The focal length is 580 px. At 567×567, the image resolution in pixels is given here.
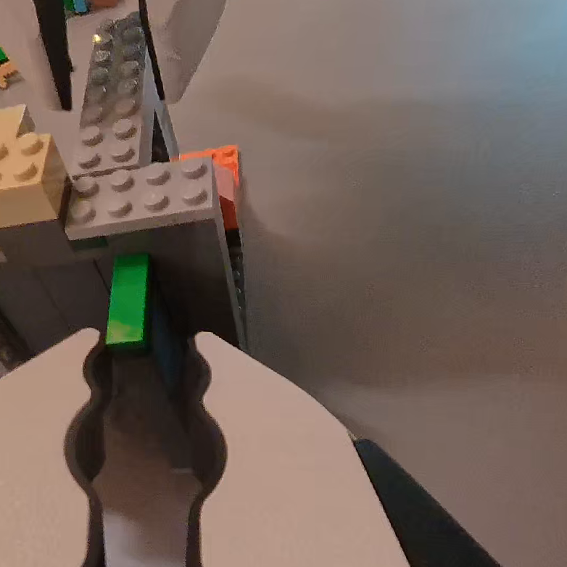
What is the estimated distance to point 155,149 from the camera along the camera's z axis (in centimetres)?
16.2

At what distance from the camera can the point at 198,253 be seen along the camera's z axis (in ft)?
0.419

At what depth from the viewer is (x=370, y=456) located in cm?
9.3

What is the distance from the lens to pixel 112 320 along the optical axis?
0.380ft

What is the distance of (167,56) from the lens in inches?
5.43

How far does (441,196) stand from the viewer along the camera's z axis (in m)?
0.241
